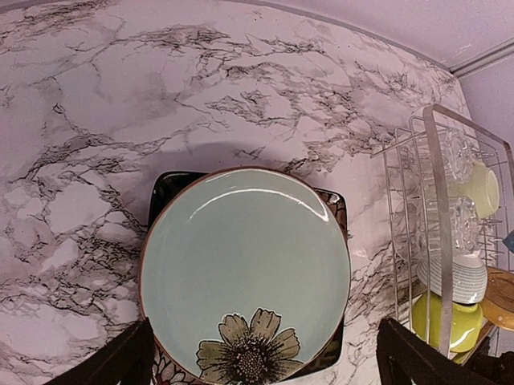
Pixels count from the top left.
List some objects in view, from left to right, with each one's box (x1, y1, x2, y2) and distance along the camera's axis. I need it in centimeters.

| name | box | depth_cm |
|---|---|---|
| light green plate | [140, 168, 350, 385] | 22.8 |
| black tray | [148, 172, 348, 384] | 20.6 |
| metal dish rack | [372, 104, 514, 358] | 53.1 |
| clear drinking glass | [388, 146, 421, 197] | 37.2 |
| clear drinking glass | [392, 201, 424, 261] | 34.8 |
| yellow-green bowl | [413, 293, 483, 353] | 24.0 |
| clear drinking glass | [416, 128, 474, 187] | 25.4 |
| white ribbed bowl | [417, 256, 487, 304] | 25.4 |
| clear drinking glass | [426, 197, 481, 254] | 24.6 |
| pale yellow cup | [448, 161, 500, 218] | 25.6 |

